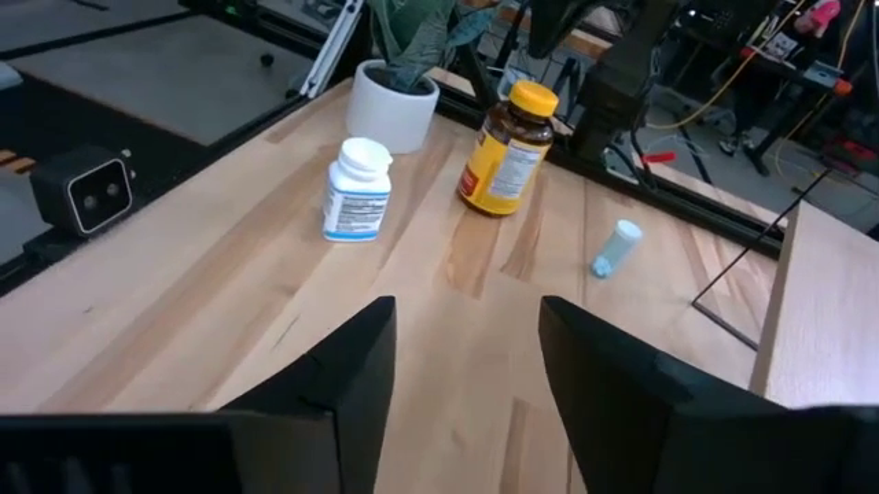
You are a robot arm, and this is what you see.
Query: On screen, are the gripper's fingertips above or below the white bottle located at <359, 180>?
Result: Below
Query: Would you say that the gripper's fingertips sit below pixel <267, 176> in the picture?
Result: Yes
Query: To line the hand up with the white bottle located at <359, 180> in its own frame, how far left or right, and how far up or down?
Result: Left 0.072 m, down 0.024 m
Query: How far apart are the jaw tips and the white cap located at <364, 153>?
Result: Approx. 0.275 m
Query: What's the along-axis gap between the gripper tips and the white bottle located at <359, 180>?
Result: Approx. 0.258 m
